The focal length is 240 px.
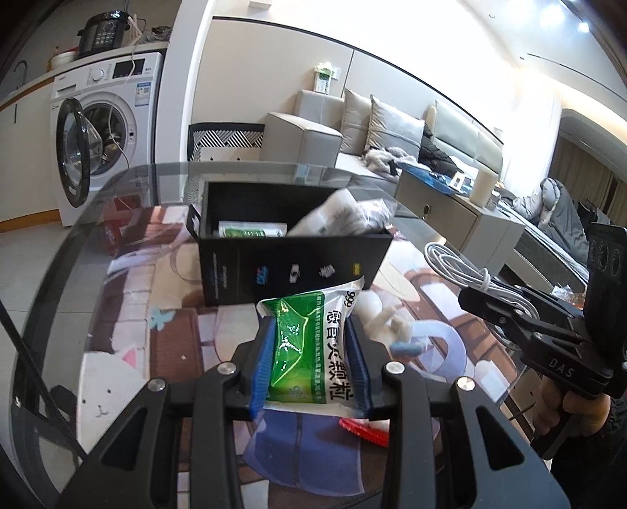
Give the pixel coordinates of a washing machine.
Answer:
(106, 129)

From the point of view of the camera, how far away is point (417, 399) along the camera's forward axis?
2.43 inches

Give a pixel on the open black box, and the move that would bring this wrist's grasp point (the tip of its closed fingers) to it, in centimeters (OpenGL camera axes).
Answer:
(290, 270), offset (-1.8, 2.6, -7.6)

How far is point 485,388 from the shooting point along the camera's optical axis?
0.18 m

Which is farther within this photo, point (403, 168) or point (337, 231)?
point (403, 168)

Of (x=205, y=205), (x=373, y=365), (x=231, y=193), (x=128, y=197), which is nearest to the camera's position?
(x=373, y=365)

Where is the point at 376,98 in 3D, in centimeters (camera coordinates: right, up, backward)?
(41.6, 102.9, -124.4)

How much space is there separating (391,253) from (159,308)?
31.2cm

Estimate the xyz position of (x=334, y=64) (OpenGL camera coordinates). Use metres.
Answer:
(0.161, 1.399, -1.292)

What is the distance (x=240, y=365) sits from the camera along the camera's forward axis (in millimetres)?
81

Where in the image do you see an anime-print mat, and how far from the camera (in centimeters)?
(129,337), 15.1 centimeters

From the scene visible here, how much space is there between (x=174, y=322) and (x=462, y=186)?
102.9cm

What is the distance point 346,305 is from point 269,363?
5.3cm

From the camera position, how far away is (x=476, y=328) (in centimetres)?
25.0

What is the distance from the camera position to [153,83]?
64.4cm

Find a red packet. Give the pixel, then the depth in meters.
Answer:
[365, 431], 0.126 meters

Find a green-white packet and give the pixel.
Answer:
(251,229)

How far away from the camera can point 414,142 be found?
4.545 feet

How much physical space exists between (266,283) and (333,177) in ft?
1.83

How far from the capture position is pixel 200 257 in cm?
16.6

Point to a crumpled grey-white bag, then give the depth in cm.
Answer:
(345, 215), 20.9 cm

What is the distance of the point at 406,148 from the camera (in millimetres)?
1376

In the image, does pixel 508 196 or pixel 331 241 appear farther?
pixel 508 196
